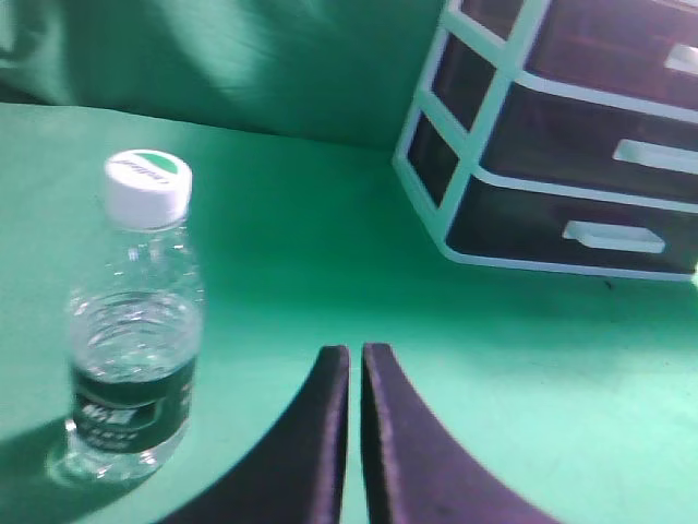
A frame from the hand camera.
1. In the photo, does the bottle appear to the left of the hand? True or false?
True.
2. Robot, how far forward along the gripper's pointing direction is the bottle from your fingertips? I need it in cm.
10.1 centimetres.
